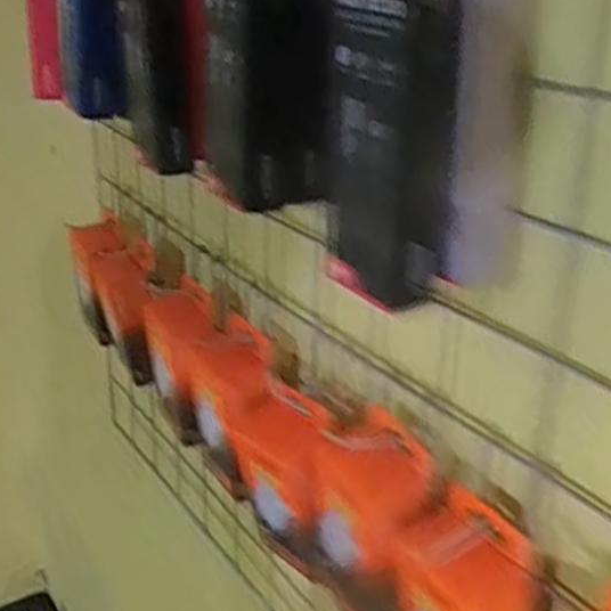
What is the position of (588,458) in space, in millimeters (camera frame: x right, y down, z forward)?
(126, 68, 361)

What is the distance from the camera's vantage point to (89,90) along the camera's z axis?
737mm

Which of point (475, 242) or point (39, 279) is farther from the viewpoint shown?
point (39, 279)

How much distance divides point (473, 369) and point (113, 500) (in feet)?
4.563

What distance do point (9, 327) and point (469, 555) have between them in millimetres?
1144

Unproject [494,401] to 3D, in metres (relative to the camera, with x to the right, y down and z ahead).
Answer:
(0.095, 0.048, 0.407)

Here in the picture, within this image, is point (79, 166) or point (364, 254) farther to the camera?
point (79, 166)

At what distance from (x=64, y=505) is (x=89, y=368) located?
0.348 meters

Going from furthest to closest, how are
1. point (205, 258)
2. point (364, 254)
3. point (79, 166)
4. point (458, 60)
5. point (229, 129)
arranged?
point (79, 166) → point (205, 258) → point (229, 129) → point (364, 254) → point (458, 60)

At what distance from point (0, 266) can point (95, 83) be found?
1.883 feet

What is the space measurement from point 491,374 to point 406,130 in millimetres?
142

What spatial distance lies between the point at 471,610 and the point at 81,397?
4.076 ft

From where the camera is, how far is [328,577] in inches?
19.61

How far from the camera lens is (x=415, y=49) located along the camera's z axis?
30.4 centimetres

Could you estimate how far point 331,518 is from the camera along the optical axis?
0.458 metres

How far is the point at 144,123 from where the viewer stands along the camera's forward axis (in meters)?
0.584

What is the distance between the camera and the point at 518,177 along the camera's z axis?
344 millimetres

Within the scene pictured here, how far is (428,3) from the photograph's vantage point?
29.7 cm

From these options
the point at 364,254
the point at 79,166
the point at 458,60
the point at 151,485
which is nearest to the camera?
the point at 458,60

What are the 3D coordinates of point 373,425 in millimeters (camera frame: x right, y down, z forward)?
(38, 67, 454)

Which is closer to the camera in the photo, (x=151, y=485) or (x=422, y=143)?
(x=422, y=143)

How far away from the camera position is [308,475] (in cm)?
46.5

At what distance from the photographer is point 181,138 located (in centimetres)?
50.4
